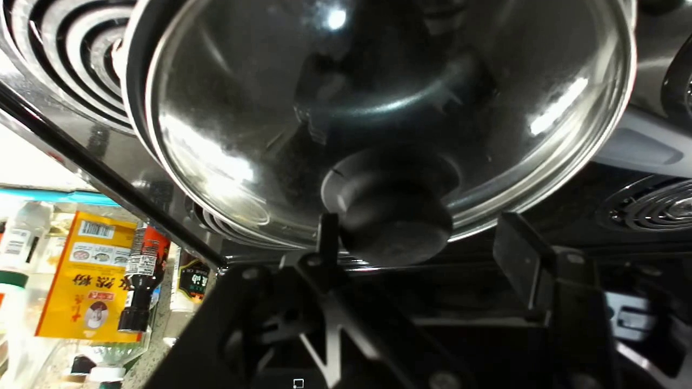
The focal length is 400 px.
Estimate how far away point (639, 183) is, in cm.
40.0
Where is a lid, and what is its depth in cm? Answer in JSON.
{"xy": [104, 374], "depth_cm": 53.9}
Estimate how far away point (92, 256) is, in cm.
55.1
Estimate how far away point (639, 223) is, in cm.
47.7
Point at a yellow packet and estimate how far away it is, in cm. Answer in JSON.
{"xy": [87, 295], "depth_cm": 53.2}
